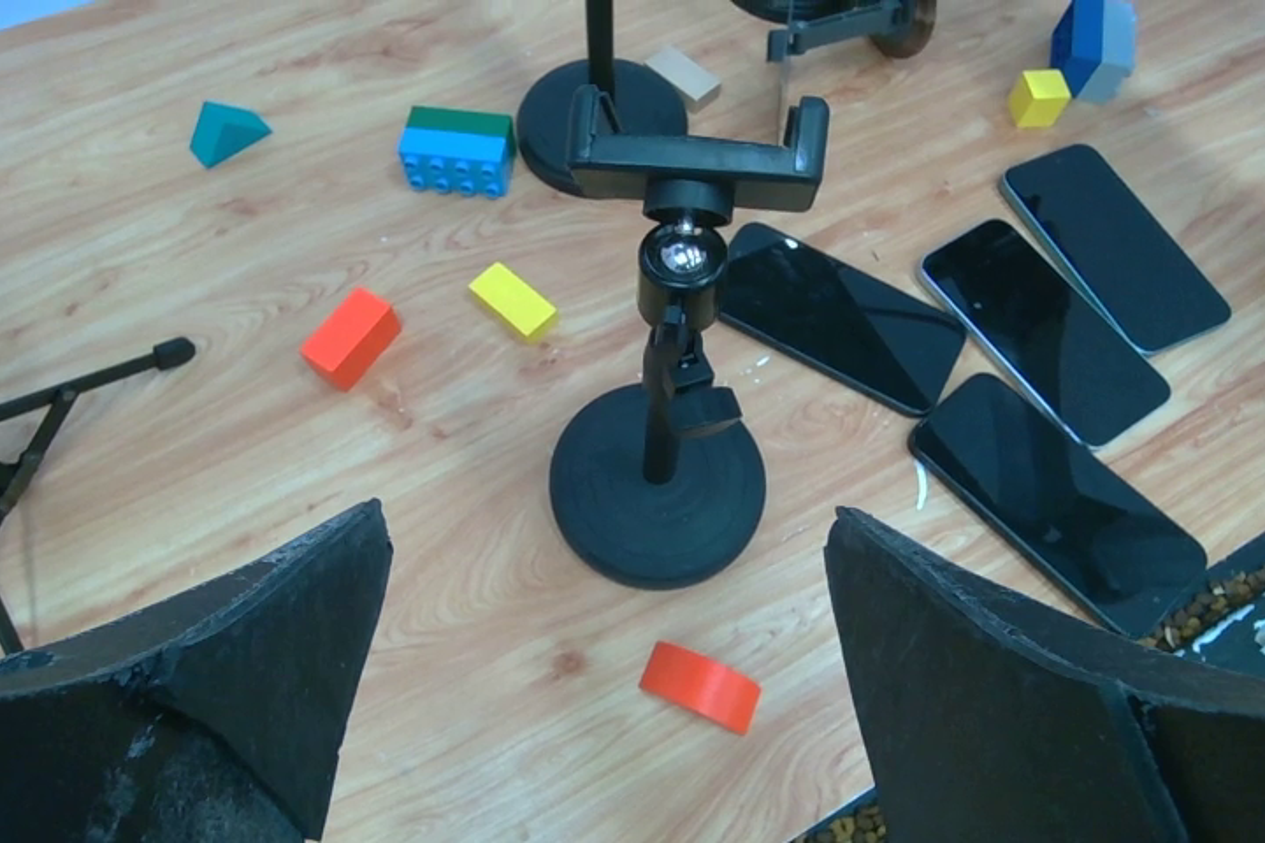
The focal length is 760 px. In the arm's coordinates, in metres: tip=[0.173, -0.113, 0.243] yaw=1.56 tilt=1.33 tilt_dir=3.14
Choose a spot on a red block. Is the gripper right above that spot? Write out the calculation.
Red block: pixel (355, 334)
Spot straight below the gripper: (618, 676)
Offset right in the picture: about -0.143 m
Offset up in the picture: about 0.172 m
Picture right, in the arm's axes = (cos(yaw), sin(yaw)) = (cos(1.56), sin(1.56)) = (0.011, 1.000)
Picture up, in the arm's axes = (-sin(yaw), cos(yaw)) = (-1.000, 0.011)
Move = offset right * picture right + offset up * picture up = -0.143 * (0.011, 1.000) + 0.172 * (-1.000, 0.011) = (-0.174, -0.141) m
Target = tip + move = (0.173, -0.113) + (-0.174, -0.141) = (-0.001, -0.254) m
Distance to move = sqrt((-0.174)^2 + (-0.141)^2) = 0.224 m
Lined up (within 0.02 m)? 0.224 >= 0.02, so no
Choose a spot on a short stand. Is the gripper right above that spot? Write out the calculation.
Short stand: pixel (649, 104)
Spot straight below the gripper: (618, 676)
Offset right in the picture: about 0.018 m
Offset up in the picture: about 0.352 m
Picture right, in the arm's axes = (cos(yaw), sin(yaw)) = (cos(1.56), sin(1.56)) = (0.011, 1.000)
Picture up, in the arm's axes = (-sin(yaw), cos(yaw)) = (-1.000, 0.011)
Move = offset right * picture right + offset up * picture up = 0.018 * (0.011, 1.000) + 0.352 * (-1.000, 0.011) = (-0.352, 0.022) m
Target = tip + move = (0.173, -0.113) + (-0.352, 0.022) = (-0.179, -0.091) m
Distance to move = sqrt((-0.352)^2 + 0.022^2) = 0.353 m
Lined up (within 0.02 m)? 0.353 >= 0.02, so no
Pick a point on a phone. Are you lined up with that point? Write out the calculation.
Phone: pixel (1120, 259)
Spot straight below the gripper: (618, 676)
Offset right in the picture: about 0.301 m
Offset up in the picture: about 0.240 m
Picture right, in the arm's axes = (cos(yaw), sin(yaw)) = (cos(1.56), sin(1.56)) = (0.011, 1.000)
Picture up, in the arm's axes = (-sin(yaw), cos(yaw)) = (-1.000, 0.011)
Move = offset right * picture right + offset up * picture up = 0.301 * (0.011, 1.000) + 0.240 * (-1.000, 0.011) = (-0.237, 0.304) m
Target = tip + move = (0.173, -0.113) + (-0.237, 0.304) = (-0.064, 0.191) m
Distance to move = sqrt((-0.237)^2 + 0.304^2) = 0.385 m
Lined up (within 0.02 m)? 0.385 >= 0.02, so no
